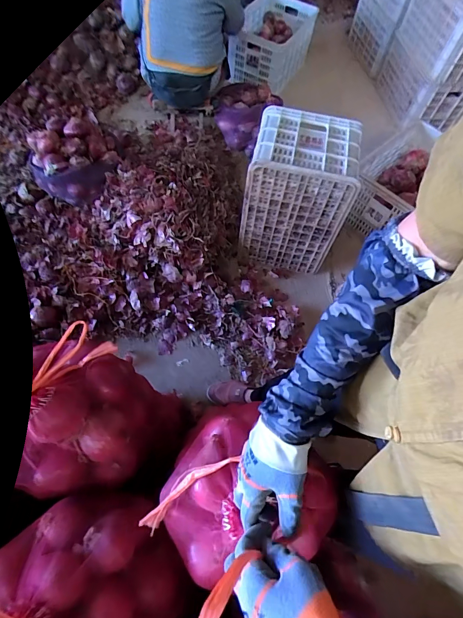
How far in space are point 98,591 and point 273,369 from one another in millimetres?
876

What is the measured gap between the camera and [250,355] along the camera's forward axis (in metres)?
1.267

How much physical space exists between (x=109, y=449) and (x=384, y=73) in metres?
2.558

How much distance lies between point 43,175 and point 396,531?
1676 mm

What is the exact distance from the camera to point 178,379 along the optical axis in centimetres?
122.6

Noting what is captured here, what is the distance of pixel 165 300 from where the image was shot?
4.443 ft

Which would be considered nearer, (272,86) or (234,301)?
(234,301)

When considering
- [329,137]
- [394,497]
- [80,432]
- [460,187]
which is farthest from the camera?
[329,137]

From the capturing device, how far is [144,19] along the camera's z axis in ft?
5.066

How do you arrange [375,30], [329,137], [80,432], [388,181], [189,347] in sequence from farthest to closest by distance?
[375,30] > [388,181] > [189,347] > [329,137] > [80,432]

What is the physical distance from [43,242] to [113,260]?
1.191ft

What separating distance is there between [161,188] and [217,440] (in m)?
1.122

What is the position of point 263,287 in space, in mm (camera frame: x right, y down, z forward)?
(138, -93, 1427)

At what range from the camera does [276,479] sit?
0.356 metres

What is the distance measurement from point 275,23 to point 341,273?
1.883m

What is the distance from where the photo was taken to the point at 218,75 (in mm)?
1696

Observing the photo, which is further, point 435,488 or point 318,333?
point 318,333

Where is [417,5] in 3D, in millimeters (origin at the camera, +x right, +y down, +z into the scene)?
(944, -1540, 1670)

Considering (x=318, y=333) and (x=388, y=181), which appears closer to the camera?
(x=318, y=333)

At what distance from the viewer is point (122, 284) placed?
1.359 metres

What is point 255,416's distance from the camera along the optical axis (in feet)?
2.067

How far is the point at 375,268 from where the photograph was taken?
317mm

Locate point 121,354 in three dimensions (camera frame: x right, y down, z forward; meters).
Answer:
(-0.401, 0.168, 1.202)
